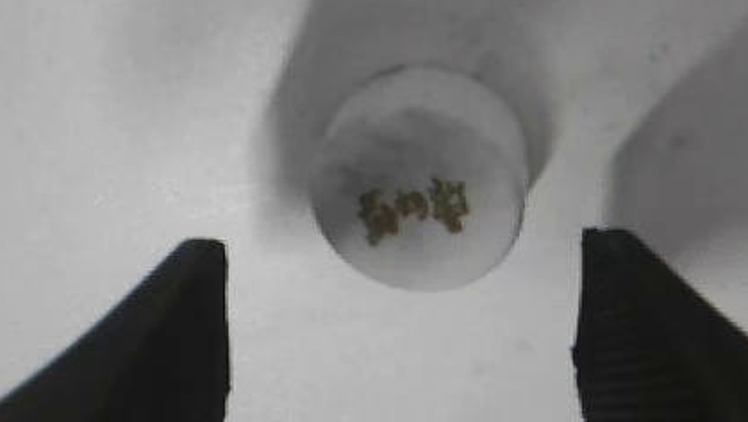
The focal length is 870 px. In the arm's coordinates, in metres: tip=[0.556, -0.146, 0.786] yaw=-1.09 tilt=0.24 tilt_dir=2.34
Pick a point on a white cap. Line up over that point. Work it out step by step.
White cap: at (420, 179)
Going straight down, the gripper lands at: (415, 268)
Offset right in the picture: about 0.003 m
Offset up in the picture: about 0.022 m
Picture right, in the arm's axes = (cos(yaw), sin(yaw)) = (cos(-1.09), sin(-1.09)) = (0.462, -0.887)
Picture up, in the arm's axes = (-sin(yaw), cos(yaw)) = (0.887, 0.462)
Move = offset right * picture right + offset up * picture up = 0.003 * (0.462, -0.887) + 0.022 * (0.887, 0.462) = (0.021, 0.008) m
New position = tip + move = (0.556, -0.146) + (0.021, 0.008) = (0.577, -0.138) m
Length of the move = sqrt(0.021^2 + 0.008^2) = 0.022 m
Lined up already (within 0.02 m)? 0.022 >= 0.02, so no
